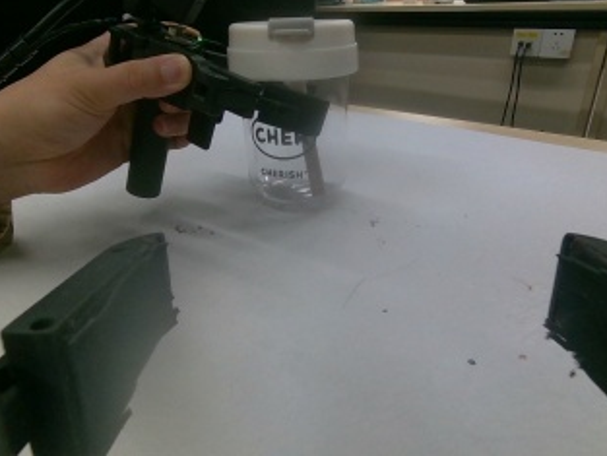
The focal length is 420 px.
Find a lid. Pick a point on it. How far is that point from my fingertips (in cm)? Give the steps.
Where the fingertips would meet: pixel (354, 247), depth ~ 11.2 cm
Lid: pixel (284, 49), depth ~ 24.4 cm
Ahead = object depth - fingertip depth = 24.4 - 11.2 = 13.2 cm
Right of the fingertips ~ -3.0 cm
Down from the fingertips ~ -10.7 cm
Distance = sqrt(ahead**2 + right**2 + down**2) = sqrt(13.2**2 + (-3.0)**2 + (-10.7)**2) = 17.3 cm
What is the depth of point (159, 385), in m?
0.176
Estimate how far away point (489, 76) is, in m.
1.411
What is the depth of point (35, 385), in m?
0.059
